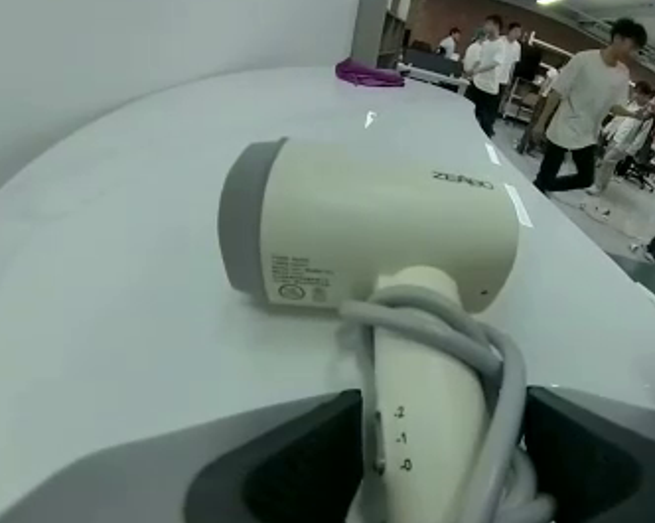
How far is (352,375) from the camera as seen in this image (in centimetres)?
12.0

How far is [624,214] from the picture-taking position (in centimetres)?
238.6

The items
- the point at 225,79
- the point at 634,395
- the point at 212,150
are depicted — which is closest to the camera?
the point at 634,395

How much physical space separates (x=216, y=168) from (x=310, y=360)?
200mm

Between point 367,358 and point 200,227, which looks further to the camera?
point 200,227

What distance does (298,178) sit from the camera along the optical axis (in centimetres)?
10.8

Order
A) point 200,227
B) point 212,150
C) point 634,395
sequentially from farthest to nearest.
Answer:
point 212,150 → point 200,227 → point 634,395

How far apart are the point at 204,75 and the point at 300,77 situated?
193mm

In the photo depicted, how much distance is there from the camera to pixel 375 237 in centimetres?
10.3

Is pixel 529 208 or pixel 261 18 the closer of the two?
pixel 529 208

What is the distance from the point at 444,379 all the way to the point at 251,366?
0.080 m

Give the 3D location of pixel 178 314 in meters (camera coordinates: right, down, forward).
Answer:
(-0.071, 0.025, 0.145)

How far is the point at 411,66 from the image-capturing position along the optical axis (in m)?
3.641

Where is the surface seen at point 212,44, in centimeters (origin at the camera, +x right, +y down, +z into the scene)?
(-24.5, -39.3, 50.6)

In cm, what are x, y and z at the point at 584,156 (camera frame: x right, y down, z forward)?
(182.6, -79.6, 154.1)

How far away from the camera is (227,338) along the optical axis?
0.135 metres

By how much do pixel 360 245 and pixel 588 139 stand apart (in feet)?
7.862

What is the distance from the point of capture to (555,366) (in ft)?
0.381

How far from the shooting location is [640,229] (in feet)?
6.959

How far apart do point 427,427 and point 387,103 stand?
54.7 centimetres

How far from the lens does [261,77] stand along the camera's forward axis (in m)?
0.564

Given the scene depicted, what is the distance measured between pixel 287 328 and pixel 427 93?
717 millimetres
